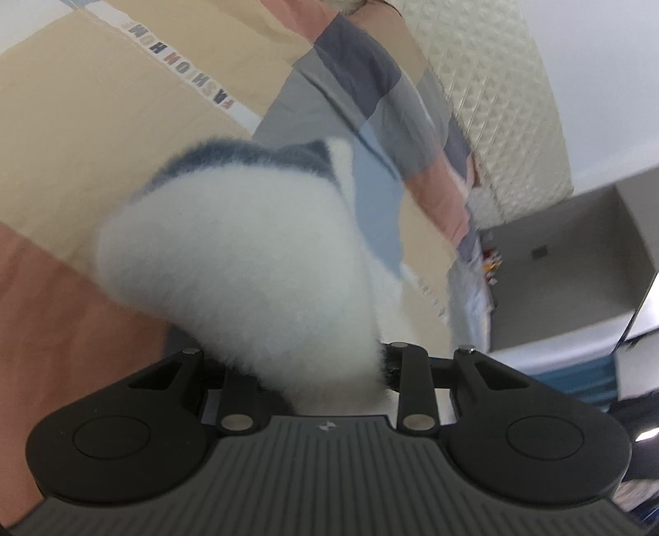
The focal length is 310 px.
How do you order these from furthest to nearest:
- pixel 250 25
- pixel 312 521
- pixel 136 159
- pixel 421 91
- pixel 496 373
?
1. pixel 421 91
2. pixel 250 25
3. pixel 136 159
4. pixel 496 373
5. pixel 312 521

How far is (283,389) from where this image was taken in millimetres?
88

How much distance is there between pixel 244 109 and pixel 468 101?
0.733 m

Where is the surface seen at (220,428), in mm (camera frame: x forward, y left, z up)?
(57, 24, -37)

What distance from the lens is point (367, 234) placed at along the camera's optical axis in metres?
0.424

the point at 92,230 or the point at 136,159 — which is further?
the point at 136,159

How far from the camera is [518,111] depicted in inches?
28.79

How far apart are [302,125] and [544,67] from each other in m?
0.811

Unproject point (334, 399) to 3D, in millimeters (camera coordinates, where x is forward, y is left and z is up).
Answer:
(94, -2, -46)

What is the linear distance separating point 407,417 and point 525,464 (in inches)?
1.18

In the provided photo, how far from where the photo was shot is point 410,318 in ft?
1.561

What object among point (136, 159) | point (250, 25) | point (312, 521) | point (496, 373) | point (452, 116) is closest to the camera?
point (312, 521)

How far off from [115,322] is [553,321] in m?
1.509

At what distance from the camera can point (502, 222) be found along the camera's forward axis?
107.7 cm

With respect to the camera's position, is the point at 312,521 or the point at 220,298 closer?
the point at 312,521

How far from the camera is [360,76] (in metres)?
0.448

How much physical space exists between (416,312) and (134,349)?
1.447 feet

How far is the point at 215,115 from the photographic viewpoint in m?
0.247

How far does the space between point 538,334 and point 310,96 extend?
134.9cm

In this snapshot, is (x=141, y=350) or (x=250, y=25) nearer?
(x=141, y=350)

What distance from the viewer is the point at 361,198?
434mm

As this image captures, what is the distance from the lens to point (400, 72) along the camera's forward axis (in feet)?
1.557

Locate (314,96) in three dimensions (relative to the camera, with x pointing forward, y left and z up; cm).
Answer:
(39.8, 2.2, 23.3)
